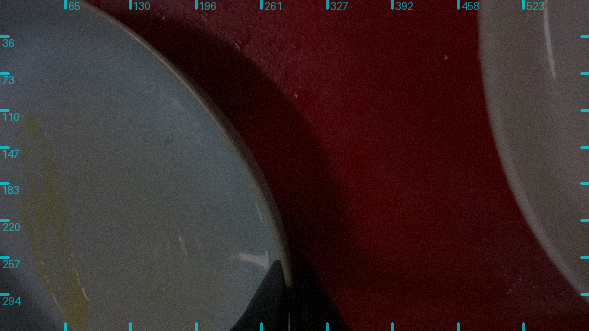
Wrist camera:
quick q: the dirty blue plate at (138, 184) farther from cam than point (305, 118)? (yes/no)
yes
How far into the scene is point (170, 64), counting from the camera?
9.2 cm or so.
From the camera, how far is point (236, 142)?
Approximately 9.1 cm.
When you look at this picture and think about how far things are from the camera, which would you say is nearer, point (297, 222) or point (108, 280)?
Point (297, 222) is closer.
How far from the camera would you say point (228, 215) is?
Somewhere near 10.0 cm.
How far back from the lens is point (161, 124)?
Looks like 10.0 cm.
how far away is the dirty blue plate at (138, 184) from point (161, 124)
2.7 cm or so.
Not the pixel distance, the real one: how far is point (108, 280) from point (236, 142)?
It's about 9.6 cm.
